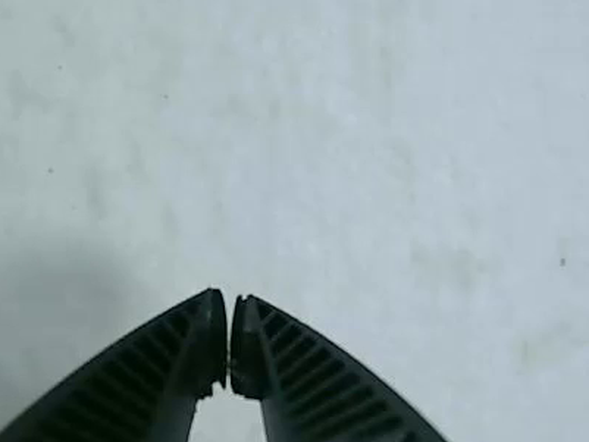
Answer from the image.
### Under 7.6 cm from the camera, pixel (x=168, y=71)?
No

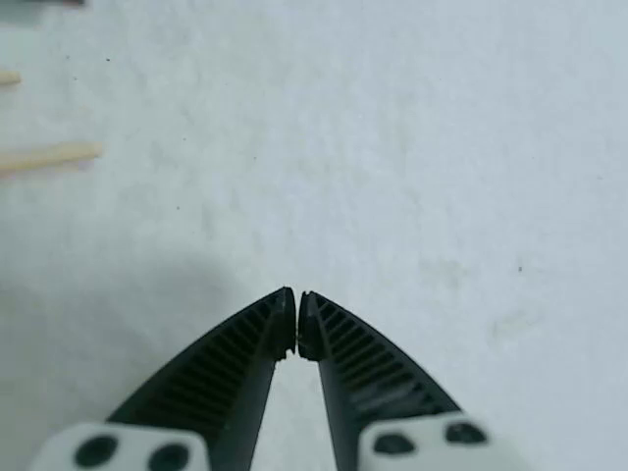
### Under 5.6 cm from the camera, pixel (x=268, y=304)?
No

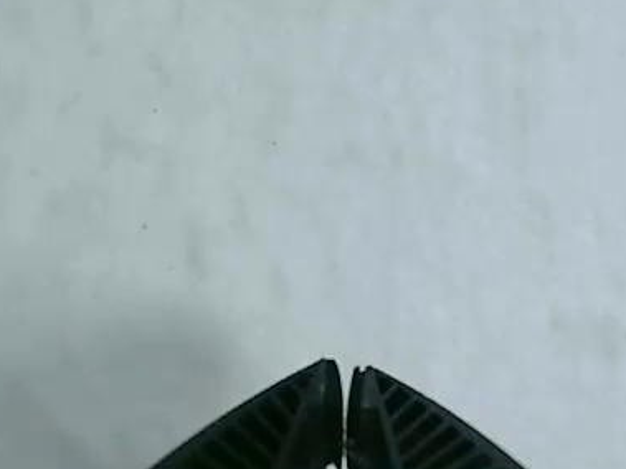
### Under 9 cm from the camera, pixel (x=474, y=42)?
No

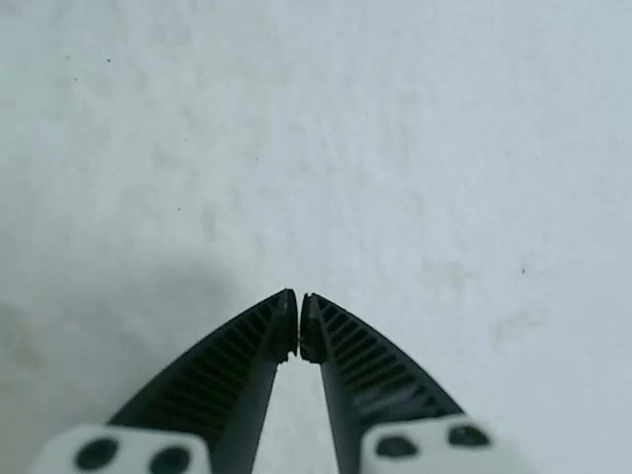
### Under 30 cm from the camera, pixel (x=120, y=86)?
Yes

